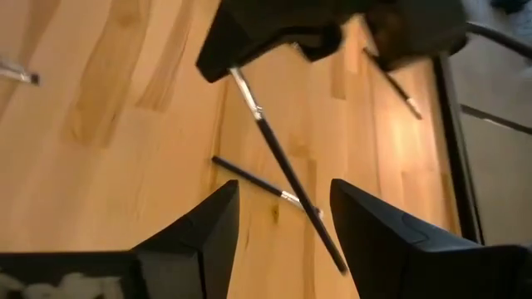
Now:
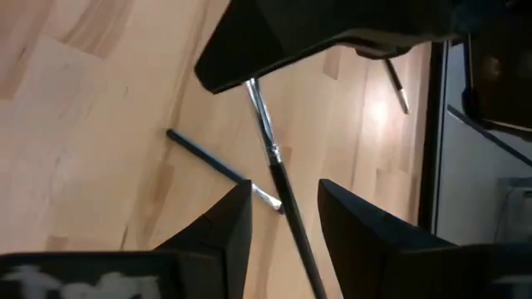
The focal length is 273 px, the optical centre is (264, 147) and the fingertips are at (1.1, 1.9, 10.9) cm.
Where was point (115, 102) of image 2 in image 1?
[173, 142]
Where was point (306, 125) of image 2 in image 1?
[325, 142]
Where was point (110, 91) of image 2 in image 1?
[169, 135]
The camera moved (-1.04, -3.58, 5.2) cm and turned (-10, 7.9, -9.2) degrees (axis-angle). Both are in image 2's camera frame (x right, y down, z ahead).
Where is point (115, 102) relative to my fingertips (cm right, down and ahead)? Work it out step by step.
In image 1: (173, 142)
Lens distortion: small
Corrected for the turn = (173, 142) rotated by (10, -7.9, 9.2) degrees = (132, 73)
Shift in y = 73 − 102 = -29 px
Pixels from centre = 73 − 147 = -74 px
Depth = (focal length × move down − pixels from centre × move ahead) / shift = (273 × (-3.58) − (-74) × 5.2) / (-29) = (-977.34 − (-384.8)) / (-29) = -592.54 / (-29) = 20.4 cm
Right of the camera ≈ -11.3 cm
Down from the camera ≈ -3.4 cm
Offset = (right, down, depth) − fingertips = (-11.3, -3.4, 20.4) − (1.1, 1.9, 10.9) = (-12.4, -5.3, 9.5) cm
Between the fingers? no
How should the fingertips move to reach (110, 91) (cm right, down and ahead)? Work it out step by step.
In image 1: (169, 135)
Lens distortion: small
Corrected for the turn = (169, 135) rotated by (10, -7.9, 9.2) degrees = (128, 64)
Shift in y = 64 − 91 = -27 px
Pixels from centre = 64 − 147 = -83 px
Depth = (focal length × move down − pixels from centre × move ahead) / shift = (273 × (-3.58) − (-83) × 5.2) / (-27) = (-977.34 − (-431.6)) / (-27) = -545.74 / (-27) = 20.2 cm
Right of the camera = (x − centre x) × depth / focal length = (110 − 264) × 20.2 / 273 = -11.4 cm
Down from the camera = (y − centre y) × depth / focal length = (91 − 147) × 20.2 / 273 = -4.1 cm
Offset = (right, down, depth) − fingertips = (-11.4, -4.1, 20.2) − (1.1, 1.9, 10.9) = (-12.5, -6.0, 9.3) cm
Between the fingers? no
